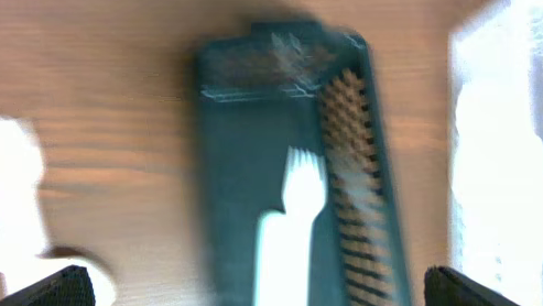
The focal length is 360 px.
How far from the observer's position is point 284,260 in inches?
11.70

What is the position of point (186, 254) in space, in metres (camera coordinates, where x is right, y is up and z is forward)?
(-0.068, -0.082, 0.282)

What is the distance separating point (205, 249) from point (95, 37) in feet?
0.641

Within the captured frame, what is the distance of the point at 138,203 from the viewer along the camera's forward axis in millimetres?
278

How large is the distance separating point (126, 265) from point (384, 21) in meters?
0.324

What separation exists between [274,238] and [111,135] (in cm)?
15.7

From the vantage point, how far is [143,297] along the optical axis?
10.59 inches

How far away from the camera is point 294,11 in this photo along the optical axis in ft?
1.101

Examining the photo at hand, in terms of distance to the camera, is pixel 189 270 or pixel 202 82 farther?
pixel 202 82

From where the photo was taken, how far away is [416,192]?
341mm

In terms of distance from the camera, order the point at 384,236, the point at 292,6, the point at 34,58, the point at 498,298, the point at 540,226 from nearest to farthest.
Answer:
the point at 498,298 → the point at 384,236 → the point at 34,58 → the point at 292,6 → the point at 540,226

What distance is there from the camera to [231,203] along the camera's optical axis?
0.295 metres

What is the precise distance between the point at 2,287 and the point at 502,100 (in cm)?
47.0

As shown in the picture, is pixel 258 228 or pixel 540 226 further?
pixel 540 226

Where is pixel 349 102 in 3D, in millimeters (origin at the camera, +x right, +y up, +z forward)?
(58, 37, 271)

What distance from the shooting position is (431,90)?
36.0cm

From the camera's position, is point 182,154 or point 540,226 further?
point 540,226

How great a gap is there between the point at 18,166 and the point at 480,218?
0.410 meters

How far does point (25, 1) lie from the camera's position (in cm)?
27.8

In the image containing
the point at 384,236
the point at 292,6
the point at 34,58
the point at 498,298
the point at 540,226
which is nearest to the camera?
the point at 498,298

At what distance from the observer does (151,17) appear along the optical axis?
302 mm

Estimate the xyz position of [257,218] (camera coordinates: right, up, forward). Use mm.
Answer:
(-12, -55, 298)

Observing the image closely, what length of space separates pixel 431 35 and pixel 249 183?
240 mm
